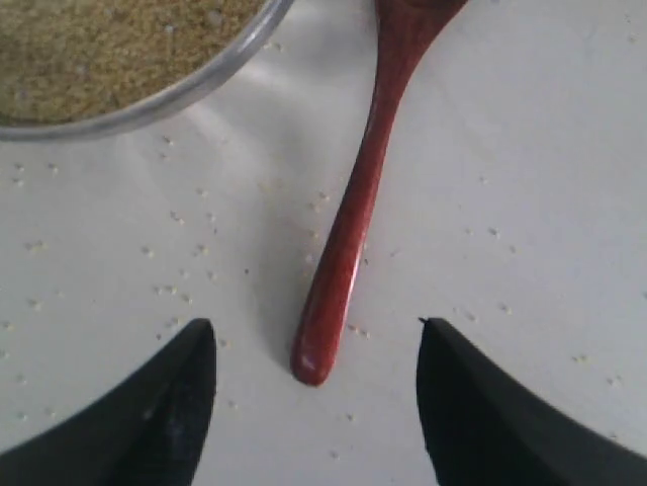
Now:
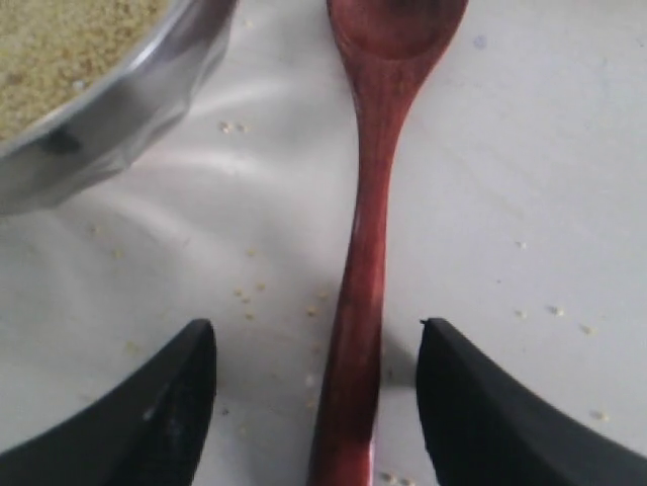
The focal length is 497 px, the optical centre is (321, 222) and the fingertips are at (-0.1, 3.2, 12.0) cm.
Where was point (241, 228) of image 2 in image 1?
[269, 134]
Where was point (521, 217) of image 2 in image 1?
[489, 158]
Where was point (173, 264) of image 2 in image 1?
[213, 157]
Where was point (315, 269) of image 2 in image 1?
[324, 176]
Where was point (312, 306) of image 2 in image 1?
[319, 204]
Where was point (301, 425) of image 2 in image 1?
[298, 286]
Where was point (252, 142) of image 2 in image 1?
[287, 60]
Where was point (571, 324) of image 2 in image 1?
[504, 244]
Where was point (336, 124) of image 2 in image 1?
[359, 54]
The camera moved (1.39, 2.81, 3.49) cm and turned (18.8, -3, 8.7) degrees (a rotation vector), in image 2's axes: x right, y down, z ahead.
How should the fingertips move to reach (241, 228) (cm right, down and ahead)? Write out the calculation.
In image 1: (269, 134)
Lens distortion: small
Corrected for the turn = (269, 134) rotated by (-18.8, 3, -8.7) degrees = (295, 305)
Parallax in y = 305 - 228 = 77 px
Pixels from centre = 305 - 222 = 83 px
Depth = (focal length * move down - pixels from centre * move ahead) / parallax = (497 * 2.81 - 83 * 3.49) / 77 = (1396.57 - 289.67) / 77 = 1106.9 / 77 = 14.4 cm
Right of the camera = (x - centre x) * depth / focal length = (241 - 321) * 14.4 / 497 = -2.3 cm
Down from the camera = (y - centre y) * depth / focal length = (228 - 222) * 14.4 / 497 = 0.2 cm
Offset = (right, down, depth) - fingertips = (-2.3, 0.2, 14.4) - (-0.1, 3.2, 12.0) = (-2.2, -3.0, 2.4) cm
Between the fingers? no
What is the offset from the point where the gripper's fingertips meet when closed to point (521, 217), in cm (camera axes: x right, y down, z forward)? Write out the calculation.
In image 1: (489, 158)
Lens distortion: small
Corrected for the turn = (489, 158) rotated by (-18.8, 3, -8.7) degrees = (520, 295)
Parallax in y = 295 - 217 = 78 px
Pixels from centre = 295 - 222 = 73 px
Depth = (focal length * move down - pixels from centre * move ahead) / parallax = (497 * 2.81 - 73 * 3.49) / 78 = (1396.57 - 254.77) / 78 = 1141.8 / 78 = 14.6 cm
Right of the camera = (x - centre x) * depth / focal length = (521 - 321) * 14.6 / 497 = 5.9 cm
Down from the camera = (y - centre y) * depth / focal length = (217 - 222) * 14.6 / 497 = -0.1 cm
Offset = (right, down, depth) - fingertips = (5.9, -0.1, 14.6) - (-0.1, 3.2, 12.0) = (6.0, -3.3, 2.6) cm
Between the fingers? no
